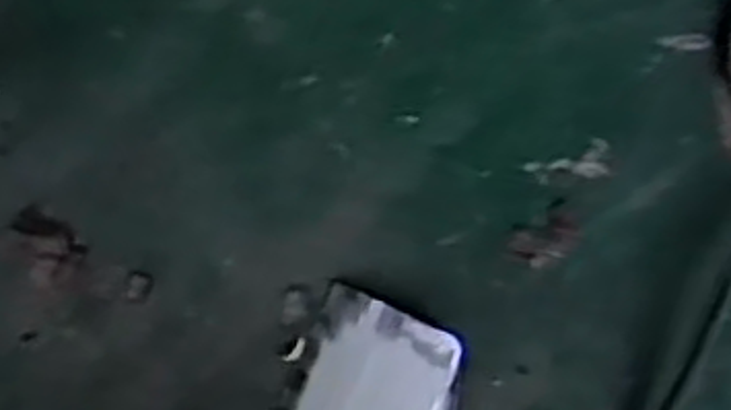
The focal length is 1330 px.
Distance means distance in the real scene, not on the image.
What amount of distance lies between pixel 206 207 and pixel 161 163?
0.028 metres

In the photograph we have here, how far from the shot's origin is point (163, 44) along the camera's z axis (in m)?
0.588

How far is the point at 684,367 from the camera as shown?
20.47 inches

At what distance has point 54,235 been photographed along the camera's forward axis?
584mm

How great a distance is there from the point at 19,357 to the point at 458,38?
0.776 ft

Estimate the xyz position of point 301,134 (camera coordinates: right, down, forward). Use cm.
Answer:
(-2.7, -3.0, 57.2)

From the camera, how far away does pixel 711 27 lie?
0.548m

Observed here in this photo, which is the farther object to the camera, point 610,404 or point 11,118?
point 11,118

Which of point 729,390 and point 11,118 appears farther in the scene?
point 11,118

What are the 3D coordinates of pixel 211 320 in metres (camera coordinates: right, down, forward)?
(-0.066, 0.050, 0.571)

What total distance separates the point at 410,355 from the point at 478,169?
0.270ft

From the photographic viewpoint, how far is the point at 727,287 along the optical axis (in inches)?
20.38

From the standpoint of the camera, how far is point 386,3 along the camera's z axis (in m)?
0.574

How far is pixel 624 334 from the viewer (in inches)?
21.26

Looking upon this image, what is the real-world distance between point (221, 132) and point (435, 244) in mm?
107

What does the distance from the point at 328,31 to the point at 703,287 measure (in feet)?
0.630

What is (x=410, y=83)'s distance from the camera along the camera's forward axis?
1.860ft

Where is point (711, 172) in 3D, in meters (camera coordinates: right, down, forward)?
(0.142, -0.014, 0.546)

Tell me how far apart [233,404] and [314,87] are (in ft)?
0.460

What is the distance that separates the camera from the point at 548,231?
21.71 inches
